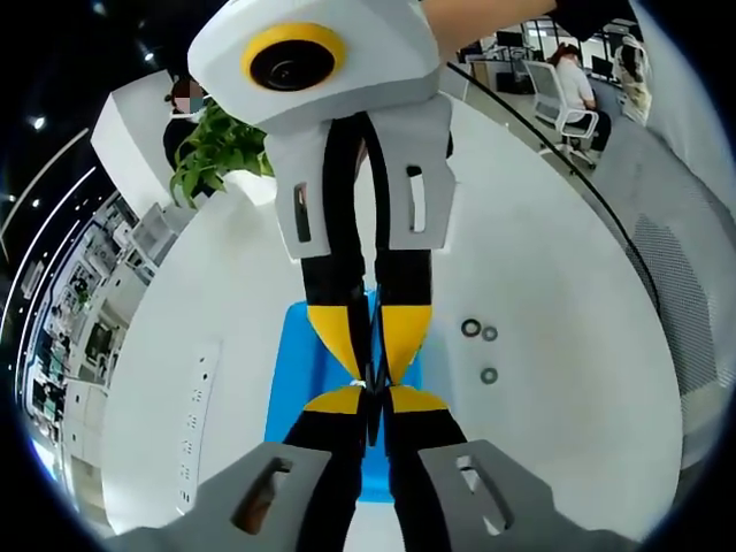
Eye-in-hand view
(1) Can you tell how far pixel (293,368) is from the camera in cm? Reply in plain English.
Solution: The distance between the lens and pixel (293,368) is 20.4 centimeters.
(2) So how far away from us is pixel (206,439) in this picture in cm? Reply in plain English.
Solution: The depth of pixel (206,439) is 20.0 centimeters.
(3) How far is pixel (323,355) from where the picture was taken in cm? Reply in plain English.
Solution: The range from the camera to pixel (323,355) is 24.0 centimeters.
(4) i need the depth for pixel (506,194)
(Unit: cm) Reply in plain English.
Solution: The distance between the camera and pixel (506,194) comes out to 31.3 centimeters.
